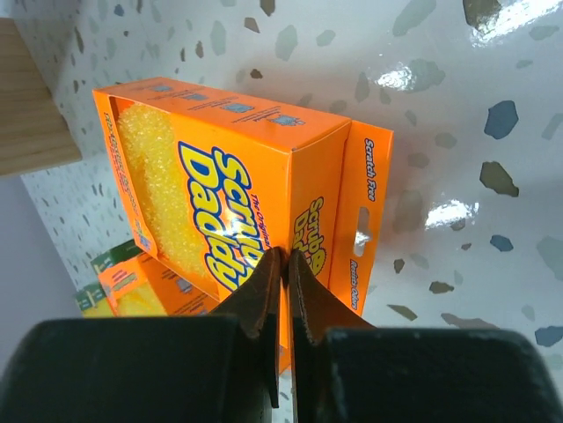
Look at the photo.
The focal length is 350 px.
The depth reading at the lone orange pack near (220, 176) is 145 mm.
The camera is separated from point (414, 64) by 159 mm.
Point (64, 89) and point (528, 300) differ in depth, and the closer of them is point (528, 300).
